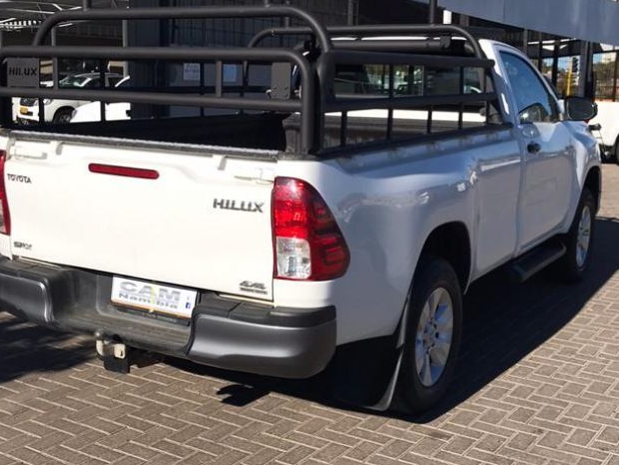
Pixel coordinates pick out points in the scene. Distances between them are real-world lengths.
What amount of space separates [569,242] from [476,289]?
33.6 inches

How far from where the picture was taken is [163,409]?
4.59m

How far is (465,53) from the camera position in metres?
5.93

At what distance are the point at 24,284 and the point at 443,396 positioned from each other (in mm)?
2288

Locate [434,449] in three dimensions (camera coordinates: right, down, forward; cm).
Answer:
(60, 104, 417)

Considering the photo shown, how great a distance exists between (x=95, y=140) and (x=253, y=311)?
3.82ft

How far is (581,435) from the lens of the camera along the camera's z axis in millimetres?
4377

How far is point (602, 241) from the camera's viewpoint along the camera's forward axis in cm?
969

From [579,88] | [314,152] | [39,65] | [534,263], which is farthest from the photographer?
[579,88]

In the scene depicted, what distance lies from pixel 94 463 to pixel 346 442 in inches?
47.3

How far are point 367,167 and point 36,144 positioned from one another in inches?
66.0

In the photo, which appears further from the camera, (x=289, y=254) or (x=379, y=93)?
(x=379, y=93)

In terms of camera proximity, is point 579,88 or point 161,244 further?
point 579,88

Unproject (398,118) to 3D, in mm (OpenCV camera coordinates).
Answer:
(636, -817, 6248)

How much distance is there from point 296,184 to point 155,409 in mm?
1750

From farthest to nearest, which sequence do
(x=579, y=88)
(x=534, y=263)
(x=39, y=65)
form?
(x=579, y=88)
(x=534, y=263)
(x=39, y=65)

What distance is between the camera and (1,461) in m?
3.93

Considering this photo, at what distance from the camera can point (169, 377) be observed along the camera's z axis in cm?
510

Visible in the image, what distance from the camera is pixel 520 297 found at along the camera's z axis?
7.04 metres

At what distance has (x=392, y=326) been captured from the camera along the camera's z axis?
4145mm

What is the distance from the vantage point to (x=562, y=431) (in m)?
4.42

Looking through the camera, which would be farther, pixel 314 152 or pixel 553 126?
pixel 553 126

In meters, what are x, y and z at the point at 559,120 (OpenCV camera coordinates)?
(1.96, -0.88, 6.87)
